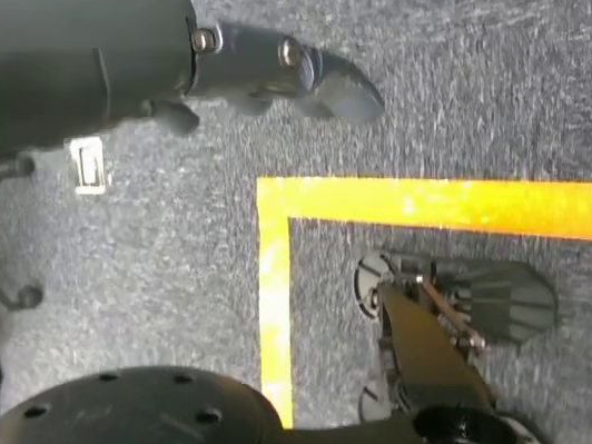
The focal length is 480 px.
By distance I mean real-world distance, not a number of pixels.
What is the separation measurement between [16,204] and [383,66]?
0.85m

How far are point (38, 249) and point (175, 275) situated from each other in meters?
0.41

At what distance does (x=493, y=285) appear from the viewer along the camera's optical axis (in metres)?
0.53

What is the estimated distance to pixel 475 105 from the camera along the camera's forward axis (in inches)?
20.90

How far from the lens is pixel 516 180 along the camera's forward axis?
519mm

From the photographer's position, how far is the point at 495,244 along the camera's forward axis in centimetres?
53.6

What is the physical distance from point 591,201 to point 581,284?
82mm

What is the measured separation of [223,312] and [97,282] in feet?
1.02

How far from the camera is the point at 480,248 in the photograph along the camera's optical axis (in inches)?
21.39

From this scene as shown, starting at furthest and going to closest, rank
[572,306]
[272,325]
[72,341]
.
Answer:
1. [72,341]
2. [272,325]
3. [572,306]

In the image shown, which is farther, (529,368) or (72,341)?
(72,341)

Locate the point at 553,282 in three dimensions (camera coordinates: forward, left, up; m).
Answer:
(0.512, -0.259, -0.061)

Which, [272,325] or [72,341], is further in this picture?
[72,341]

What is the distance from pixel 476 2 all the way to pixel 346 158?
0.21 meters

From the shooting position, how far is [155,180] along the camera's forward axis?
2.577 feet

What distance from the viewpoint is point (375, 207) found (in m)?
0.60

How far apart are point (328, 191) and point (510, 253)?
0.725 feet

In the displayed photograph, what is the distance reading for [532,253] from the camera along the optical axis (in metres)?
0.52

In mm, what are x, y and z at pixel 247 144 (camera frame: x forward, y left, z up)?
(684, 70, 110)

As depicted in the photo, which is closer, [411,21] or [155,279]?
[411,21]

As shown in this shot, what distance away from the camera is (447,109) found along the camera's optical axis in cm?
54.6

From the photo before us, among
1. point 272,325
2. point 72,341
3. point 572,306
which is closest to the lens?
point 572,306

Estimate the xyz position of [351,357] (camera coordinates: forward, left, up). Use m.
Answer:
(0.636, -0.070, -0.177)
